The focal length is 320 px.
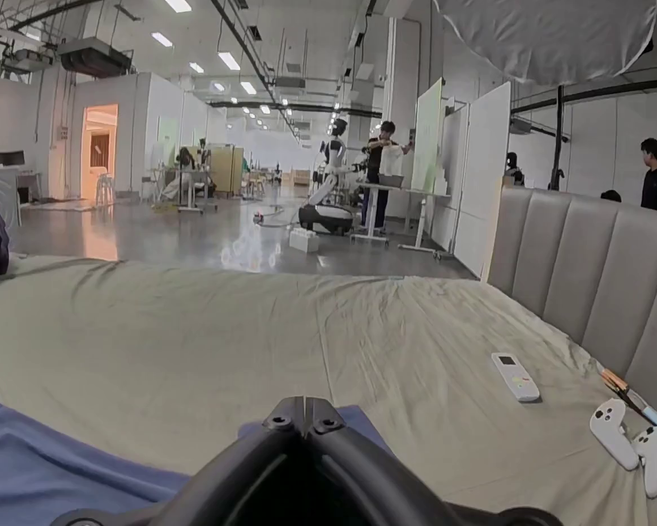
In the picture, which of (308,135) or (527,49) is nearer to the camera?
(527,49)

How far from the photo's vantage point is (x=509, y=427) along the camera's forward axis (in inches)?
15.03

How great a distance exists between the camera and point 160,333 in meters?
0.54

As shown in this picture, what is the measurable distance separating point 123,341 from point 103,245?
3.30 m

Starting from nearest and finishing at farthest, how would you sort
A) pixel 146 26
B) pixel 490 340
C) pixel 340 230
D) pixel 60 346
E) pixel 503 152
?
pixel 60 346 → pixel 490 340 → pixel 503 152 → pixel 340 230 → pixel 146 26

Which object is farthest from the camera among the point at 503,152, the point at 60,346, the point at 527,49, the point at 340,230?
the point at 340,230

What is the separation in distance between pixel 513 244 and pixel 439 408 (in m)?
0.68

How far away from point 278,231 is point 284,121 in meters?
3.85

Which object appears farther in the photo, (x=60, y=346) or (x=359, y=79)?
(x=359, y=79)

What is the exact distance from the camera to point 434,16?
4961mm

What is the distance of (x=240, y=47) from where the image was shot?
611.2 cm

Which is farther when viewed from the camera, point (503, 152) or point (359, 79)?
point (359, 79)

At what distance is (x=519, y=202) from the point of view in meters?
0.87

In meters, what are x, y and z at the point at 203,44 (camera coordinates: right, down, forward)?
(-2.819, -5.101, 5.979)

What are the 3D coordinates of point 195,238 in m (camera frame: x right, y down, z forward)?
(-1.567, -0.294, 3.581)

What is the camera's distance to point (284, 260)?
294.1 cm

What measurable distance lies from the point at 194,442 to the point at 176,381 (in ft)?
0.42

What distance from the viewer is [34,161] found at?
4.82 metres

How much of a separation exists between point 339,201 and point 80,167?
5969mm

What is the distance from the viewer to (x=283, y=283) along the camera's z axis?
2.921ft

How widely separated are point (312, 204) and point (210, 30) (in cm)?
524.3

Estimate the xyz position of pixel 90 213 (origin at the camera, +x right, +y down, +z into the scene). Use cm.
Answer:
(-416.5, -88.5, 459.6)

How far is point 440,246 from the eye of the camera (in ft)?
13.03
